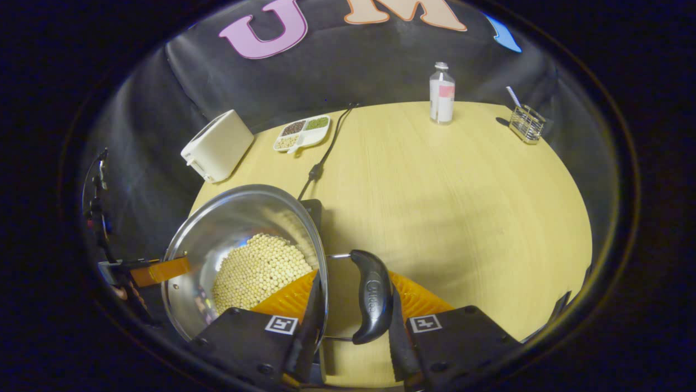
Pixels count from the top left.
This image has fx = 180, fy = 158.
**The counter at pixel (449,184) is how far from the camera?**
Estimated at 28.5 cm.

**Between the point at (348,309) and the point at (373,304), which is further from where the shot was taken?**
It would be the point at (348,309).

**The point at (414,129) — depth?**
I'd estimate 40.6 cm.

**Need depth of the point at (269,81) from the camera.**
Its depth is about 43.5 cm.

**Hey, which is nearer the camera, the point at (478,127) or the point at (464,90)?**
It looks like the point at (478,127) is nearer.

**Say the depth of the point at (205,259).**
20.0 cm from the camera.

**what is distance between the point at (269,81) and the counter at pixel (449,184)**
Looks like 62.4 cm.

